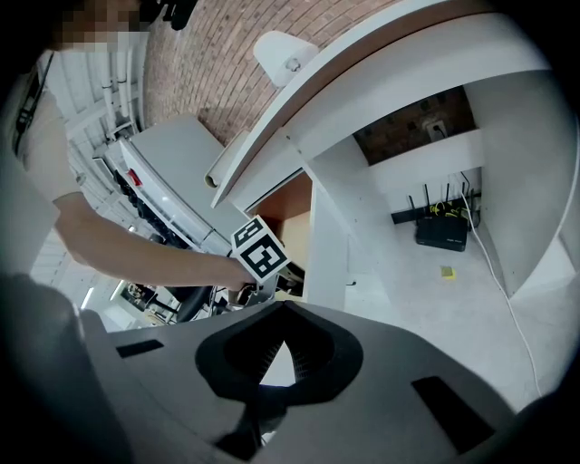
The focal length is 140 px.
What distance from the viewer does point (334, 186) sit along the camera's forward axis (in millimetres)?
279

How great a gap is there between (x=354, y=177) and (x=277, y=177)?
0.249 meters

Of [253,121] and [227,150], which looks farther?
[253,121]

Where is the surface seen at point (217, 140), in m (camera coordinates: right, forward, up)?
(-0.558, 0.910, 0.749)

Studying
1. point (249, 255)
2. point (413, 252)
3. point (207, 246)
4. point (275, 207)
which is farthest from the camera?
point (207, 246)

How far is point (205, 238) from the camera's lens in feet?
2.722

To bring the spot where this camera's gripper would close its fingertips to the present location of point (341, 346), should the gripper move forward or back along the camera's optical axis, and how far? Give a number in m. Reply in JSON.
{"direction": "back", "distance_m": 0.060}

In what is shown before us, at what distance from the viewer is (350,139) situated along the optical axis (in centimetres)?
45.4

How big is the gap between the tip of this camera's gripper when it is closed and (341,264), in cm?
20.0

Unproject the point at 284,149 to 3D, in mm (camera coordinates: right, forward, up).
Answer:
(-6, 227, 155)

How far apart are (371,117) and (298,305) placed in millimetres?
241

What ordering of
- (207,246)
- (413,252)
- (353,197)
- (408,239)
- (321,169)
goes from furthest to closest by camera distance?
1. (207,246)
2. (408,239)
3. (413,252)
4. (353,197)
5. (321,169)

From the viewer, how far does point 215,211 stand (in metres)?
0.772

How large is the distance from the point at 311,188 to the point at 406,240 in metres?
0.691

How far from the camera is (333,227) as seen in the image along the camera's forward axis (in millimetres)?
270

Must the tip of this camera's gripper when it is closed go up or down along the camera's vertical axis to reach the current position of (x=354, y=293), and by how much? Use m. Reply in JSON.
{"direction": "down", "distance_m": 0.226}

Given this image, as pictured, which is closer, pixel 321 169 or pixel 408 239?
pixel 321 169

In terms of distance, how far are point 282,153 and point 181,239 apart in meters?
1.286

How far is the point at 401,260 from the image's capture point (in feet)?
1.942

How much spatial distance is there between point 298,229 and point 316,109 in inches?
12.51

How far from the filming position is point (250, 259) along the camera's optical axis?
194 mm

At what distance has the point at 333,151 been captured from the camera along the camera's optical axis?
31.2cm

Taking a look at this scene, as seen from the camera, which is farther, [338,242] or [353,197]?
[353,197]

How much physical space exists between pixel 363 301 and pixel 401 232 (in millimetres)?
454

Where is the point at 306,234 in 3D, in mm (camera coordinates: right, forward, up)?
(55, 388, -1)

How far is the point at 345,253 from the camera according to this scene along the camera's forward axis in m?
0.286

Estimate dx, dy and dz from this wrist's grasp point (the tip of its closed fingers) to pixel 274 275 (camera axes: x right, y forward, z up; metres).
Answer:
(-0.014, 0.109, -0.015)
